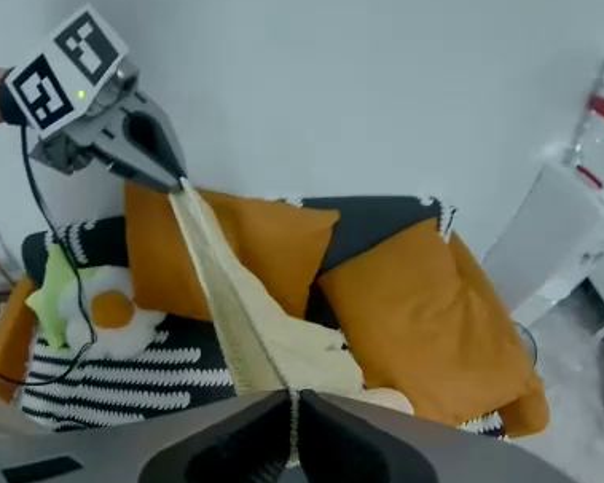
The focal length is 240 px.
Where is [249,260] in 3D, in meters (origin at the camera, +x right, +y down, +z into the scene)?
(-0.119, 0.042, 0.529)

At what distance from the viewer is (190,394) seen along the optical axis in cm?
45.4

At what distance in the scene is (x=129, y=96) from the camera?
7.92 inches

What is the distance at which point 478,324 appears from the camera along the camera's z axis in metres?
0.409

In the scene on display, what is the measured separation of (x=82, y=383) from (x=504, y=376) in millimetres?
984

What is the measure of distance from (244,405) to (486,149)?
34.97 inches

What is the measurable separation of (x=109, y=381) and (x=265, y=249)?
1.734 ft

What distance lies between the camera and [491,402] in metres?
0.341

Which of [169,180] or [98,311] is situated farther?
[98,311]

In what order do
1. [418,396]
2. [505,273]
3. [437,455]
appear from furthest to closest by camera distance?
1. [505,273]
2. [418,396]
3. [437,455]

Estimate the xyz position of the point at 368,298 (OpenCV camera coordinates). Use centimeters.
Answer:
(16.1, 13.5, 54.9)

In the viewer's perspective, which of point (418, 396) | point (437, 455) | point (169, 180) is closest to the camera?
point (437, 455)

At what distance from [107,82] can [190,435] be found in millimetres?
274

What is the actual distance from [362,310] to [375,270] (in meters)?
0.102

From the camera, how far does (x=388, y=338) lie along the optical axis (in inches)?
19.19

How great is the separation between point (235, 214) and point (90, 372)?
57.0cm

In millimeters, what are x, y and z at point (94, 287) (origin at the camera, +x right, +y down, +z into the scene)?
(-583, 118, 533)

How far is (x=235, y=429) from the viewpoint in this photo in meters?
0.062

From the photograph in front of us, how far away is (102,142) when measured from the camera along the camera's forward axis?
0.179 metres

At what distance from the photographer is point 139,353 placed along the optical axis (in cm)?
49.8

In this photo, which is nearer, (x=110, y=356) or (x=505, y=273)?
(x=110, y=356)

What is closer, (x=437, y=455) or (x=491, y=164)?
(x=437, y=455)

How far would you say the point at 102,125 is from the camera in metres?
0.177
